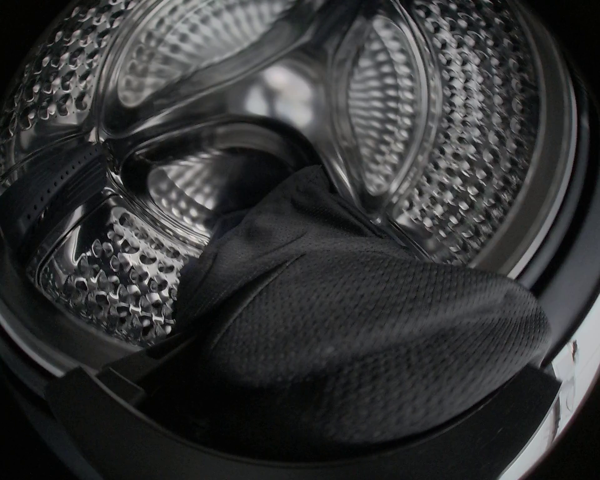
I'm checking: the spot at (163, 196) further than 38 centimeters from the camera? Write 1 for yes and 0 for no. 0
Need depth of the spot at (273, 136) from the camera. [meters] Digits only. 0.166
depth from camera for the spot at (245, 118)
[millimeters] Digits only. 146
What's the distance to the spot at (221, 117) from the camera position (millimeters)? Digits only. 137
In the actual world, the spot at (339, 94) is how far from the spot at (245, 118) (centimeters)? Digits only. 10.7
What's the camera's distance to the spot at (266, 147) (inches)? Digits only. 6.8
